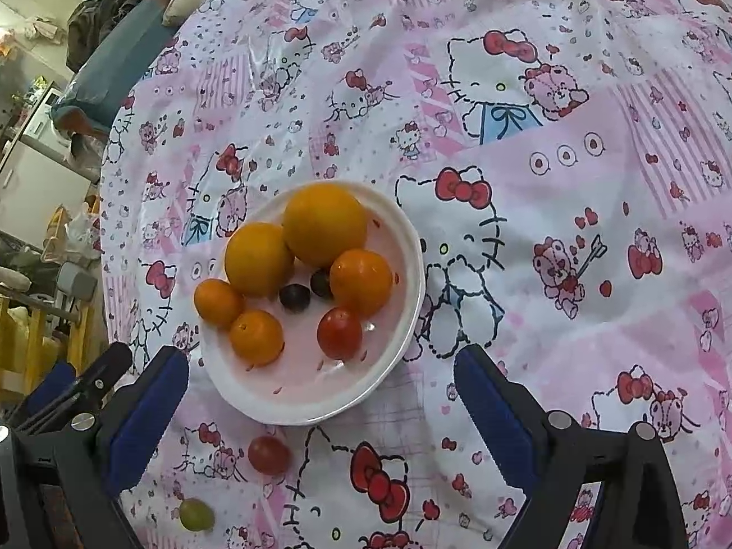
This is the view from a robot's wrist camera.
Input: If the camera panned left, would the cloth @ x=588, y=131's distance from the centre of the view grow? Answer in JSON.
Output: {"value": "yes"}
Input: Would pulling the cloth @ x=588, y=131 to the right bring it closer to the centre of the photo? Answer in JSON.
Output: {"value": "no"}
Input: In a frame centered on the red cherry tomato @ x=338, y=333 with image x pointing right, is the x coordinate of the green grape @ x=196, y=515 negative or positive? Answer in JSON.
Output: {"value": "negative"}
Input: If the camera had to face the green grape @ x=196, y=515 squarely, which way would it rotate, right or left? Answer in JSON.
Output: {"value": "left"}
